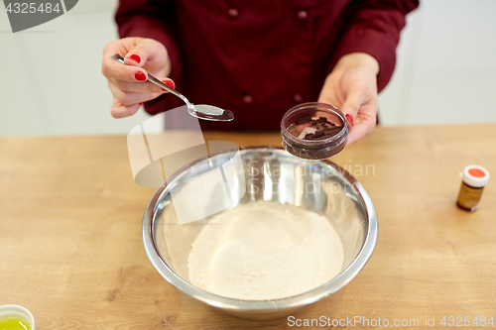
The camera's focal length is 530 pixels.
Tell me the distance between the small glass jar at [313, 145] and the small bottle with red cap at [472, 186]. Use centimeters. Use a full sentence.
Answer:
The actual distance between the small glass jar at [313, 145] and the small bottle with red cap at [472, 186] is close to 19 cm.
please estimate depth for the surface at [237, 125]
Use centimeters. Use a full sentence.
Answer:
The z-distance from the camera to the surface at [237, 125] is 72 cm.
Need depth of the surface at [50, 261] from the camera. Use centimeters. Use a full sentence.
Answer:
The surface at [50, 261] appears at a camera distance of 56 cm.
Tell me the distance from the viewpoint to the small glass jar. Use centimeters. Use a full sentence.
Answer:
The small glass jar appears at a camera distance of 51 cm.
From where this photo was taken, how far away is the metal spoon in centimeters? Use a full sentence.
Answer:
From the lens, the metal spoon is about 56 cm away.
Okay, the small bottle with red cap versus the surface at [264, 108]: which one's closer to the camera? Use a full sentence.
Answer:
Out of the small bottle with red cap and the surface at [264, 108], closest to the camera is the small bottle with red cap.
What's the depth to the surface at [376, 184] in centimeters? Use a full sentence.
Answer:
From where the picture was taken, the surface at [376, 184] is about 63 cm away.
